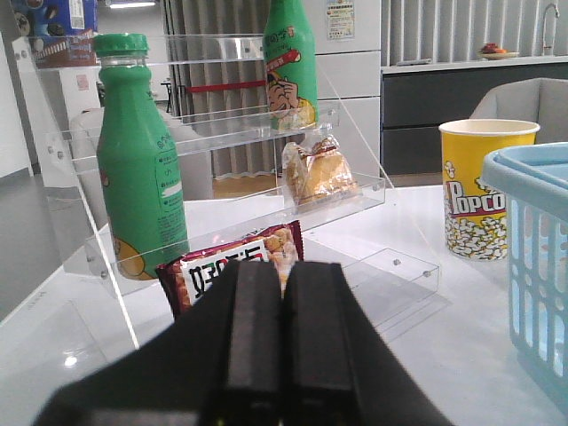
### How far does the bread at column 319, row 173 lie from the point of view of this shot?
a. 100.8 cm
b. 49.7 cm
b

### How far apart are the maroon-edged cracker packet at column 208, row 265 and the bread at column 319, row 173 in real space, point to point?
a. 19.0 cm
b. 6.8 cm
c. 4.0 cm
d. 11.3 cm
a

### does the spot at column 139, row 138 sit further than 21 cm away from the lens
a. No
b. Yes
b

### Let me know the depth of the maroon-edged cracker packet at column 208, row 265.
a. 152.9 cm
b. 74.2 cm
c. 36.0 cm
c

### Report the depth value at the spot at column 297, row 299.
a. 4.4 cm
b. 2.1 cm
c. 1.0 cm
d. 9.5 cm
d

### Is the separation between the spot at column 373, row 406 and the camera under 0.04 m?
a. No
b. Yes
a

